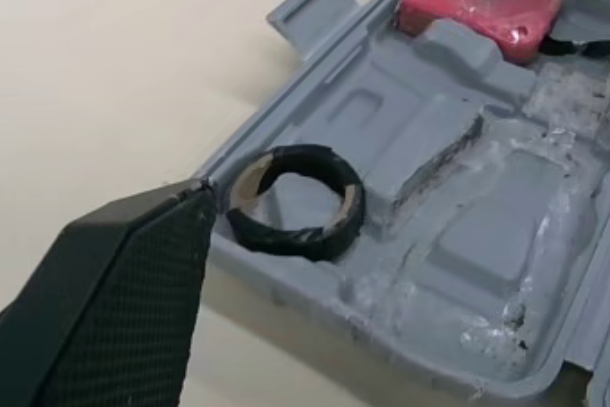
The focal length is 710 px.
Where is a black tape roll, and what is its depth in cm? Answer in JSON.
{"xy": [317, 162], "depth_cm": 22.6}
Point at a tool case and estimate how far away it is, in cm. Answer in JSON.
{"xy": [529, 244], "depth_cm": 22.2}
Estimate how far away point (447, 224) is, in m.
0.225
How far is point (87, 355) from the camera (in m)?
0.064
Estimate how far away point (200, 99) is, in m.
0.269
